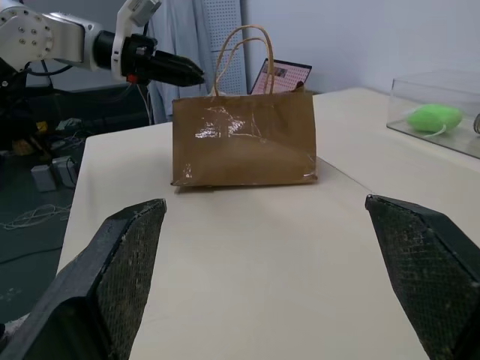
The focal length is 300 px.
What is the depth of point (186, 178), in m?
0.416
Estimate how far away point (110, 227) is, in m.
0.074
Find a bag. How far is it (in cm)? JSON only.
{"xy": [253, 139], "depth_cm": 41.1}
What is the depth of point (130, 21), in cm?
34.7
